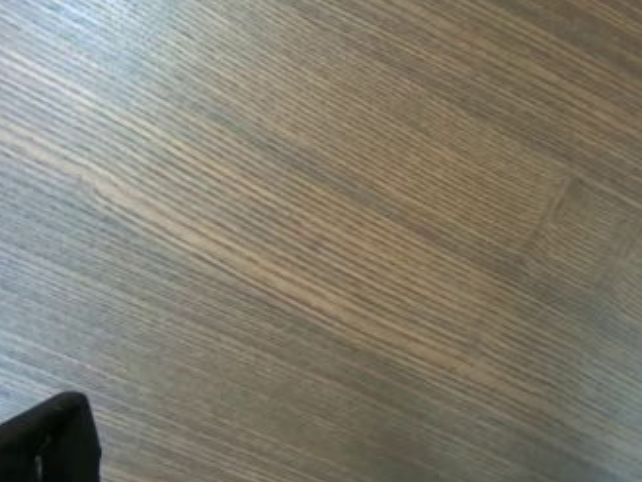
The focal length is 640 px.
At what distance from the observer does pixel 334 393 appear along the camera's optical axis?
0.260 meters

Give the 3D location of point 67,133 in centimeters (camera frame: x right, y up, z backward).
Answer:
(-9.2, 4.0, -24.5)

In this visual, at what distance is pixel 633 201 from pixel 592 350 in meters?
0.065

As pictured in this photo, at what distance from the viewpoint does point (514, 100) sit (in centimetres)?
24.1

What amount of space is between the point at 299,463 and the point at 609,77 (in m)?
0.201

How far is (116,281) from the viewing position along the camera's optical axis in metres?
0.254

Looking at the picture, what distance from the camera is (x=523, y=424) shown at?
262 mm

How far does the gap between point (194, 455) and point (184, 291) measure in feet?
0.217

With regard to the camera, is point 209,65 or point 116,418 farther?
point 116,418

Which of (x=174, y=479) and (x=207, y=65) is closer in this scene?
(x=207, y=65)

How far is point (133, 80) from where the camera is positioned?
0.795ft

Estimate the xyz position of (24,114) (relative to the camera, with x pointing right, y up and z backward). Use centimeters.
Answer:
(-10.7, 4.7, -24.5)

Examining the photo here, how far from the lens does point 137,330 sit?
0.257 meters

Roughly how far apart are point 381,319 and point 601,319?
0.305ft

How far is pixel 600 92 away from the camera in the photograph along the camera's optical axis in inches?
9.45

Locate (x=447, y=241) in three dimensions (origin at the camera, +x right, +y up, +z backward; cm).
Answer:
(5.1, 0.0, -25.0)

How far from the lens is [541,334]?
25.6cm

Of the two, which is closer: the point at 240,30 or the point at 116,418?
the point at 240,30

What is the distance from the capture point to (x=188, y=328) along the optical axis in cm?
25.6

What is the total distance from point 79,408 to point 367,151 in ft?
0.548

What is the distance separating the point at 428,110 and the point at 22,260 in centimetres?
16.3
